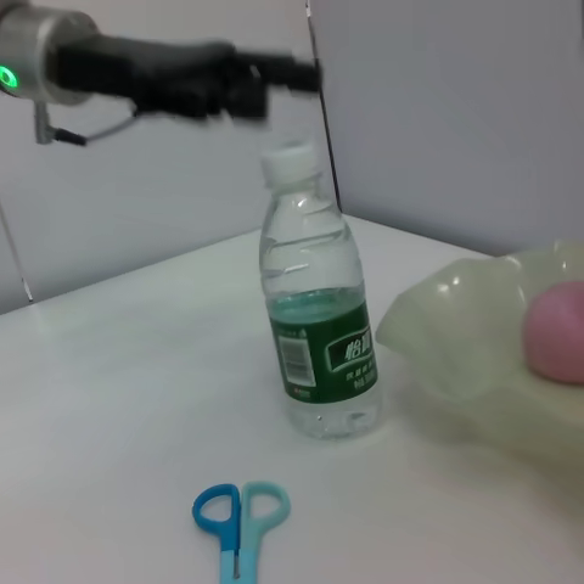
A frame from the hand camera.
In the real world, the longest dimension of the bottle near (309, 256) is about 17.8 centimetres.
